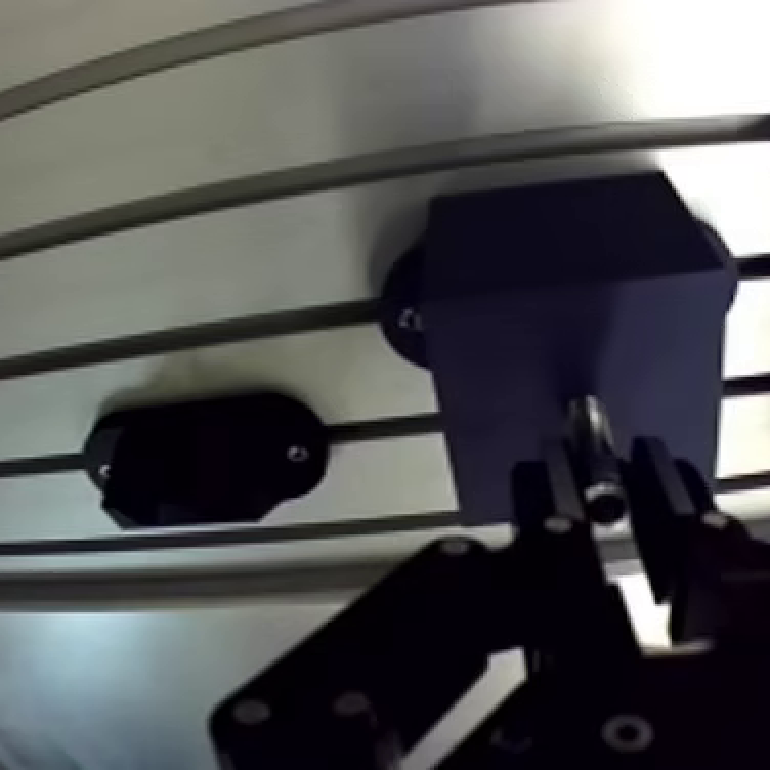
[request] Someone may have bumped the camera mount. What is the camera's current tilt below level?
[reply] ~55°.
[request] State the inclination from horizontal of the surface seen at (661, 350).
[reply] ~1°.
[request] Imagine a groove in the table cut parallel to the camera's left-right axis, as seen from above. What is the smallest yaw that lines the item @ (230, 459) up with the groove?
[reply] ~3°.
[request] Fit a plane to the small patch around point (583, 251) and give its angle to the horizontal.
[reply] ~90°.
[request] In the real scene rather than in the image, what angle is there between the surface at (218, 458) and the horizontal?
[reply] ~33°.
